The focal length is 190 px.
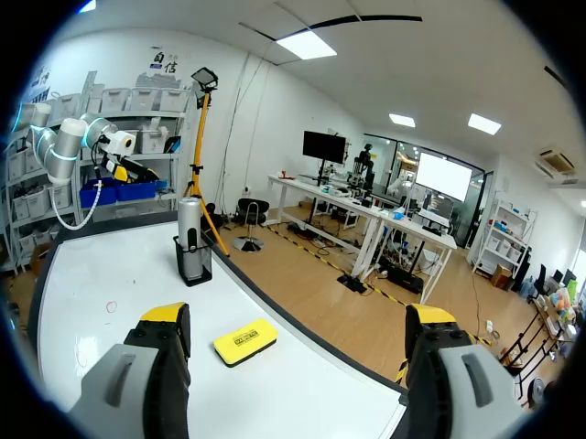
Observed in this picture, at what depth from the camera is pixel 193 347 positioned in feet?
0.796

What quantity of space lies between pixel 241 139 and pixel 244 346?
2.893m

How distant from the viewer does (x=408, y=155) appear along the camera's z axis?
4.694 meters

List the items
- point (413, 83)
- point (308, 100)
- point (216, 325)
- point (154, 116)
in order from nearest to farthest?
point (216, 325), point (154, 116), point (413, 83), point (308, 100)

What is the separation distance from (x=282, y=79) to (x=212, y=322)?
3.616 metres

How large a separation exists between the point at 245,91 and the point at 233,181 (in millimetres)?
1447

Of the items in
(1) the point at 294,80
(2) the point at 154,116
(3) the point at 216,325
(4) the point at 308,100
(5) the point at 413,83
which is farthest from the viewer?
(4) the point at 308,100

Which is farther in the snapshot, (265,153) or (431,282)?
(265,153)

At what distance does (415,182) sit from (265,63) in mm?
2880

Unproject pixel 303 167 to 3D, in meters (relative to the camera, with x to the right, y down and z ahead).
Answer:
(0.112, -1.150, 3.833)

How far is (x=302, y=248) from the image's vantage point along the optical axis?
2403mm

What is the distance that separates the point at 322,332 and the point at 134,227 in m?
1.293

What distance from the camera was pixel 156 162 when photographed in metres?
1.725

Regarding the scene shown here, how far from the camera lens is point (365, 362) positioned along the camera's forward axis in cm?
97.2

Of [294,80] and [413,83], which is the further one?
[294,80]

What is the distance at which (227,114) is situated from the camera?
230.0 centimetres

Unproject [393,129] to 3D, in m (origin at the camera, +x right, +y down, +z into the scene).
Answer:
(2.728, -2.714, 4.568)

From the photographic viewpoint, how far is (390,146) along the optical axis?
4.907 meters

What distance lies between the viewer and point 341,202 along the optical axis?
1.874 metres

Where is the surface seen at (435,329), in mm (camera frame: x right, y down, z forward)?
(58, 45, 57)

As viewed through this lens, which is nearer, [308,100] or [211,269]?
[211,269]

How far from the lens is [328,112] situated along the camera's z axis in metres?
3.809

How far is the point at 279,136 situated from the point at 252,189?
105.6 centimetres
